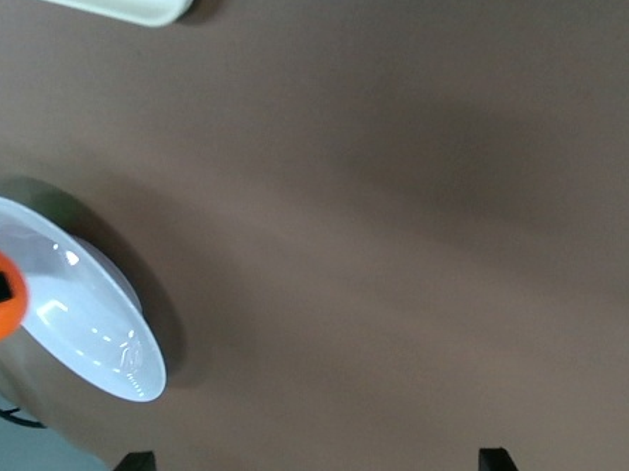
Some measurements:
closer one? the surface at 412,251 / the surface at 309,350
The surface at 412,251 is closest.
closer one? the surface at 443,208 / the surface at 208,416
The surface at 443,208 is closest.
closer one? the surface at 99,114 / the surface at 347,65
The surface at 347,65 is closest.
